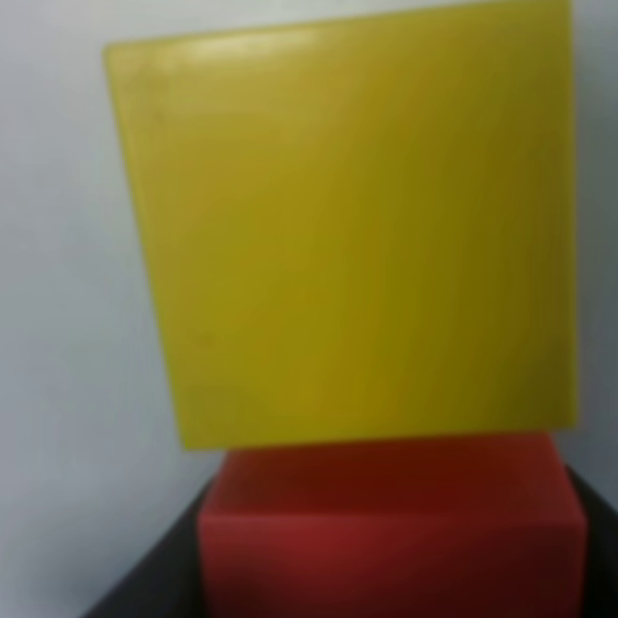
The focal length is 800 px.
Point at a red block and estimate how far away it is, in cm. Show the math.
Pixel: (392, 529)
Edges: (198, 527), (585, 527)
Size in the image = 585 - 198 = 387 px
Actual size ~ 4.5 cm
Depth = focal length * actual size / size in the image = 800 * 4.5 / 387 = 9.3 cm
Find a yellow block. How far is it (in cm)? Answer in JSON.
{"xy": [345, 228], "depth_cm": 7.6}
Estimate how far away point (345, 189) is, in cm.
7.5
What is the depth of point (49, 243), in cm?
11.3
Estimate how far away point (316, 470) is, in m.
0.101
